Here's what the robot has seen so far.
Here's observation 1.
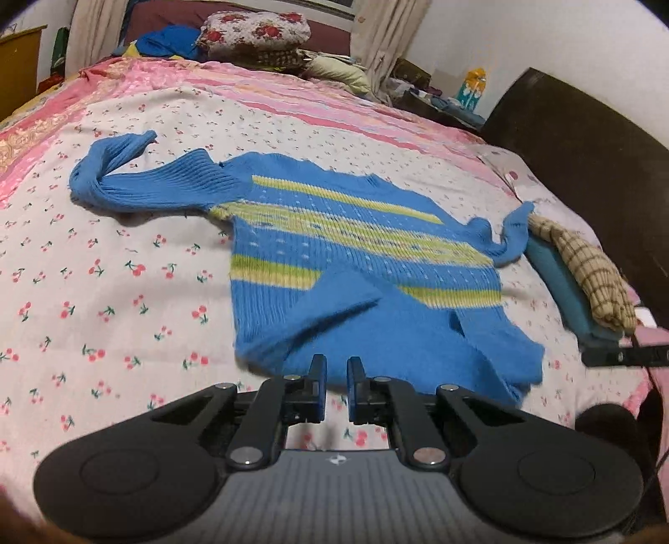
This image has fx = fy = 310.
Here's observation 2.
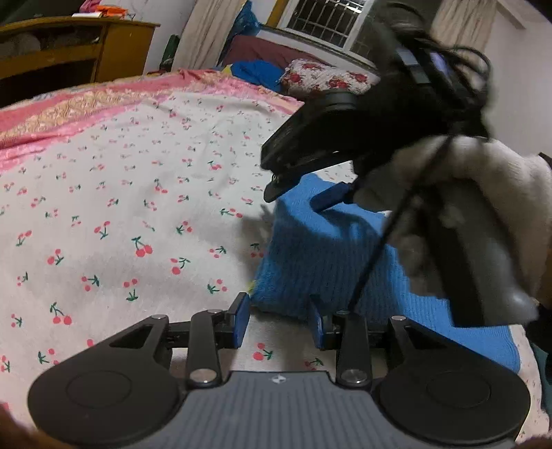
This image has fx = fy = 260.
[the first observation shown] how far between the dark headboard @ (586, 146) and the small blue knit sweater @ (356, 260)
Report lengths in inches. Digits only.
55.6
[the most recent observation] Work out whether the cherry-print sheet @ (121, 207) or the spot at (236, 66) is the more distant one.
spot at (236, 66)
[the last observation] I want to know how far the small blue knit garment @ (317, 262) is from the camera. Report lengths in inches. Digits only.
7.6
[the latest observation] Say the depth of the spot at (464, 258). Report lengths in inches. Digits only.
3.3
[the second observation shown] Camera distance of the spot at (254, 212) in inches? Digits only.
9.2
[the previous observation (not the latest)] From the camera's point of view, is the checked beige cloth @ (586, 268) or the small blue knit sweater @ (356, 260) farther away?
checked beige cloth
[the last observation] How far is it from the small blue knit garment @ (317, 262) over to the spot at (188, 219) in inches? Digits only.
4.3
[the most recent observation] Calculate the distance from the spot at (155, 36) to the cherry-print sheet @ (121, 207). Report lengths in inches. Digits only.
87.8
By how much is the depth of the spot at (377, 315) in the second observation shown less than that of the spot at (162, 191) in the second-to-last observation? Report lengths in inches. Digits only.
3.6
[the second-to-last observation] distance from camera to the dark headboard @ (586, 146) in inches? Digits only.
37.2
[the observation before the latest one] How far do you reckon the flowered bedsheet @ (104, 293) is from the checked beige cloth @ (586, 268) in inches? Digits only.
24.6
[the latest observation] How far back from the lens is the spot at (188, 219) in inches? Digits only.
7.9
